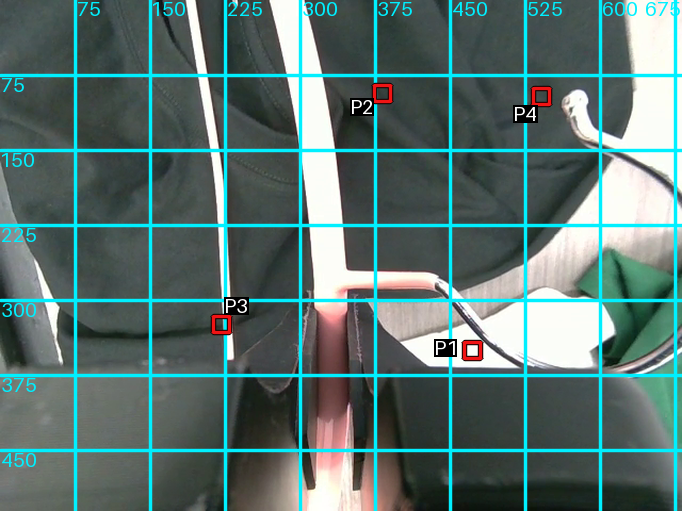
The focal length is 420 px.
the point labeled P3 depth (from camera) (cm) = 24.1
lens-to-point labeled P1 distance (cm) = 30.9
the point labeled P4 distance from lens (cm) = 27.0
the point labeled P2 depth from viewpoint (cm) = 24.0
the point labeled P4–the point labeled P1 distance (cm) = 18.2
